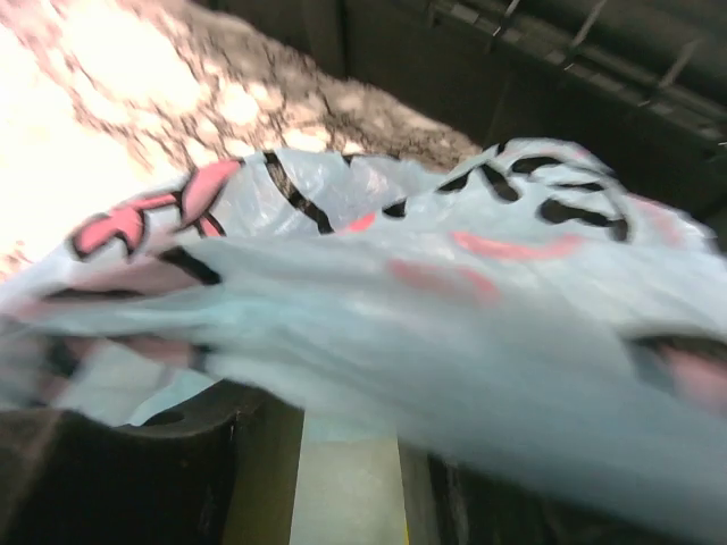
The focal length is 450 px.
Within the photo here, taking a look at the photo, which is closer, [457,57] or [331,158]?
[331,158]

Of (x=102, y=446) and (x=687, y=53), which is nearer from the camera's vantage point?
(x=102, y=446)

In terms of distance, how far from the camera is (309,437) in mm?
212

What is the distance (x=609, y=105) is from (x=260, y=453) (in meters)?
0.159

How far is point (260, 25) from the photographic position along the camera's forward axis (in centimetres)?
28.5

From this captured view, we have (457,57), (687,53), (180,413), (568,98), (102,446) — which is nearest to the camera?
(102,446)

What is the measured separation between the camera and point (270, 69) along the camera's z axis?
0.934 ft

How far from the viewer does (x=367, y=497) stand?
20.4 cm

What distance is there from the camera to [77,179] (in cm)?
25.9

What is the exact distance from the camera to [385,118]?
0.895 ft

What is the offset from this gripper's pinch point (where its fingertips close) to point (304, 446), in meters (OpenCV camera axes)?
(-0.023, 0.062, 0.062)

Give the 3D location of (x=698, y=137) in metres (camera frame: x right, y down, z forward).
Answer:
(0.109, -0.045, 0.144)

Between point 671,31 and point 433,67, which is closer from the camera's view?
point 671,31

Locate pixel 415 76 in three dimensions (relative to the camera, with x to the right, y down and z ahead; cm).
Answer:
(2.7, -10.8, 24.2)

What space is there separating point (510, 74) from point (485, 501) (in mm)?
192

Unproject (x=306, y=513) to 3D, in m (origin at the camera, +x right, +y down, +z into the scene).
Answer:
(-0.028, 0.109, 0.202)

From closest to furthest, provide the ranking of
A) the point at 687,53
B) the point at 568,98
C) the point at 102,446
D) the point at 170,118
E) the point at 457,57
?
the point at 102,446 → the point at 687,53 → the point at 568,98 → the point at 457,57 → the point at 170,118

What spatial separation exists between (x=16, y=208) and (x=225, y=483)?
27.7cm

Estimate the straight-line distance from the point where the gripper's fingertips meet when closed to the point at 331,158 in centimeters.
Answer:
6.5

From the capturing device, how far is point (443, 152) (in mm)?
265

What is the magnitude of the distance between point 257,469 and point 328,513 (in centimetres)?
15.3

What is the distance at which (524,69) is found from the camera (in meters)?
0.170

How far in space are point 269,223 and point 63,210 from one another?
0.175m

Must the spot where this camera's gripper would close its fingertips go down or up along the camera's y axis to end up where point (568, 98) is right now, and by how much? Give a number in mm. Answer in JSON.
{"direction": "up", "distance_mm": 89}

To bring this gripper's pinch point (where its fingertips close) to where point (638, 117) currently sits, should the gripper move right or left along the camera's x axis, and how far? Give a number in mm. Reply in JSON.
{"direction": "right", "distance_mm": 99}

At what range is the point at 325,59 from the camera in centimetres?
26.6

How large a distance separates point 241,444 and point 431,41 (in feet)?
0.664
